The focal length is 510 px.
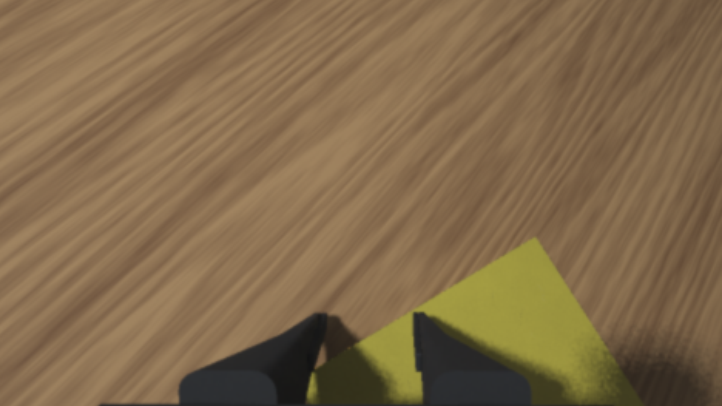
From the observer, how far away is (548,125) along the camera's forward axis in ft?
0.76

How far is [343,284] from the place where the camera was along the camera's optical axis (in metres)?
0.18

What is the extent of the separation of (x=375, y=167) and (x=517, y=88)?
83mm

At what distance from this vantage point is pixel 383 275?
188 mm

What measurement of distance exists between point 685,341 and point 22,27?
0.28 metres

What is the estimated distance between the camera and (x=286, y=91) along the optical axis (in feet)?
0.68

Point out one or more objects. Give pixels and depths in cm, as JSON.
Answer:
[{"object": "tile", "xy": [512, 331], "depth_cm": 18.4}]

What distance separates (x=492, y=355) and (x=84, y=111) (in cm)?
16.7

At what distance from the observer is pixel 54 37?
19.2 centimetres

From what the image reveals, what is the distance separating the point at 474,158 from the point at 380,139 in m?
0.04

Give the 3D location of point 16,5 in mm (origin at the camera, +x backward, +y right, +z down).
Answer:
(-193, -127, -73)

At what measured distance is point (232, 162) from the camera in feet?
0.62

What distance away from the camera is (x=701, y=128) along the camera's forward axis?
25.3 centimetres

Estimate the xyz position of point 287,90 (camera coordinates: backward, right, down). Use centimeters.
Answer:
(-20.6, -2.9, -4.5)

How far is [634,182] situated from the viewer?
23.0 centimetres
